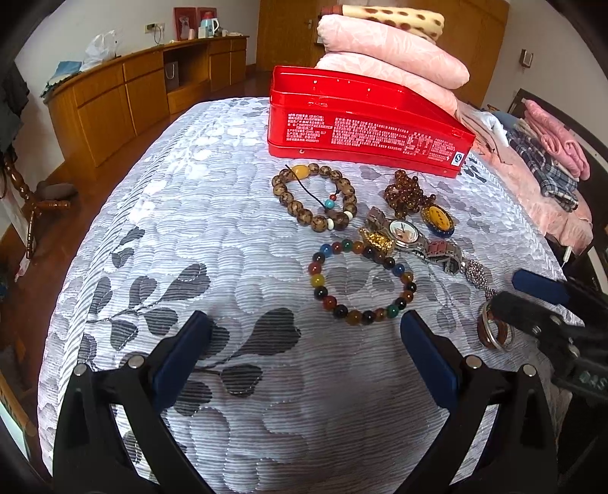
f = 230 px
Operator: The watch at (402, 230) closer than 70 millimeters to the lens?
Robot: No
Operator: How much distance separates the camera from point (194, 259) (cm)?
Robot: 13.8
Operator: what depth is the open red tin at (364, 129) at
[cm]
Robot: 20.1
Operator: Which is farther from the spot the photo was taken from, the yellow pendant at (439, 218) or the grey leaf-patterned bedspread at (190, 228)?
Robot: yellow pendant
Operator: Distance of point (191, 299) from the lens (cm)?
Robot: 12.1
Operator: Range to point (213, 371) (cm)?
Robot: 9.8
